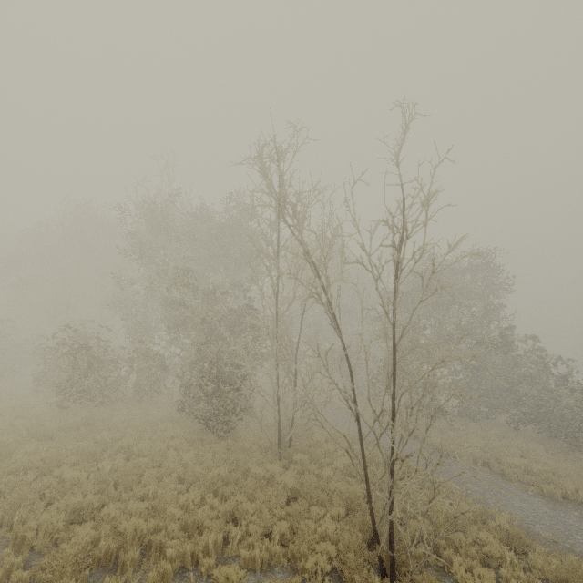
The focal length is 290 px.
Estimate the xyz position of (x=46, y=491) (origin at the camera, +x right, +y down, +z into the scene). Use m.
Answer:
(-6.79, 5.55, 8.09)

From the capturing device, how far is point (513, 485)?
11.5 metres

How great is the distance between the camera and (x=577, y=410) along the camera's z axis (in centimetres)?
1614

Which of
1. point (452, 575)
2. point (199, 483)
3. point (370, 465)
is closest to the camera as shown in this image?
point (452, 575)

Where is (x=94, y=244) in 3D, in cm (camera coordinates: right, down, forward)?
(-1895, -451, 2802)

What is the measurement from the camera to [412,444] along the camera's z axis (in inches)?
614

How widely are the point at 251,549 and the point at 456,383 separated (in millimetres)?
19742

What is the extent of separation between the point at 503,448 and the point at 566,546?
7.41m

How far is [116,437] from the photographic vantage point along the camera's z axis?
492 inches

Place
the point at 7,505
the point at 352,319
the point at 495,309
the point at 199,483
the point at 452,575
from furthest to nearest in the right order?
the point at 352,319, the point at 495,309, the point at 199,483, the point at 7,505, the point at 452,575

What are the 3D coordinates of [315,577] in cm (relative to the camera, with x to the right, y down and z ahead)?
(47, 552, 563)

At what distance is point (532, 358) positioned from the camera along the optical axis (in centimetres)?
1727

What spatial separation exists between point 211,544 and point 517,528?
7.73 meters

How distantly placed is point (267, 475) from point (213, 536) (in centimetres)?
345

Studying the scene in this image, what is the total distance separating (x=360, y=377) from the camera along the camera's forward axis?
28219 millimetres

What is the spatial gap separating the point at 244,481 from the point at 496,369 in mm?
18846

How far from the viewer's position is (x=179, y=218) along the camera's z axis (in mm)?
18750

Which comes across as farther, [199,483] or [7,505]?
[199,483]

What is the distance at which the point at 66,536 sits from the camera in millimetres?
6324

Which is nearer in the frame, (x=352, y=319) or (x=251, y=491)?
(x=251, y=491)

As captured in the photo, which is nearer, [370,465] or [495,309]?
[370,465]

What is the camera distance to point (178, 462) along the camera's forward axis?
34.0ft

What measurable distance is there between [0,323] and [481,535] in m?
31.6
